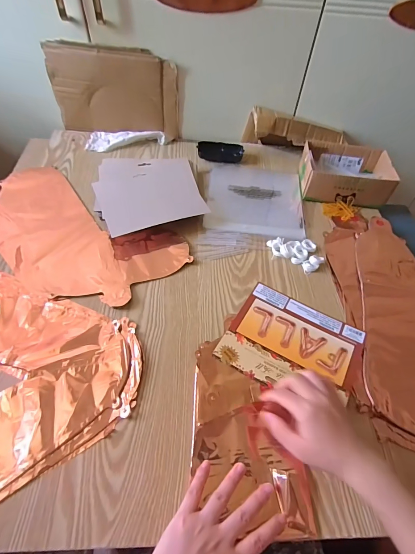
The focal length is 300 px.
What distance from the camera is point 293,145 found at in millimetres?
766

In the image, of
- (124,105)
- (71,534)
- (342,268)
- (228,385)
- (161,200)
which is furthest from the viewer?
(124,105)

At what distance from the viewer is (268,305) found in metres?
0.497

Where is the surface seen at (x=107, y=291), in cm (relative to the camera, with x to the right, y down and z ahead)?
(-16.4, 2.5, 49.6)

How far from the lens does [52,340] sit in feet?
1.453

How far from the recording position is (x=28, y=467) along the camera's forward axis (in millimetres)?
345

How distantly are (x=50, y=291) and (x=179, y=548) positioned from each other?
0.390 meters

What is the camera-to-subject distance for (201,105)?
2.480 feet

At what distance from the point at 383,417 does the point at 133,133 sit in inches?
30.42

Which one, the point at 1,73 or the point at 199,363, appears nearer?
the point at 199,363

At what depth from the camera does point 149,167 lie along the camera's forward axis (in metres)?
0.663

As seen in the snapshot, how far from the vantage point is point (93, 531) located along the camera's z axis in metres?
0.314

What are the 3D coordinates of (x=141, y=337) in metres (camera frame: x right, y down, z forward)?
(-0.099, 0.091, 0.450)

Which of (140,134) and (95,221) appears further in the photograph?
(140,134)

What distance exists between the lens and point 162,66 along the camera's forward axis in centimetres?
67.6

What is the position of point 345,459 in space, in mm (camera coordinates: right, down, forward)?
(141, 185, 297)

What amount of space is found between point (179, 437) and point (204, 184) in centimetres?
51.2

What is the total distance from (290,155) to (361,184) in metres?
0.239

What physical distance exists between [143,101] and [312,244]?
52.4cm

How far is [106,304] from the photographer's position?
481 mm

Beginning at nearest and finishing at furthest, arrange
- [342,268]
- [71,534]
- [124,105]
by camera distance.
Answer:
[71,534] < [342,268] < [124,105]

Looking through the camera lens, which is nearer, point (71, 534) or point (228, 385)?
point (71, 534)

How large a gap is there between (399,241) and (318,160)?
263 mm
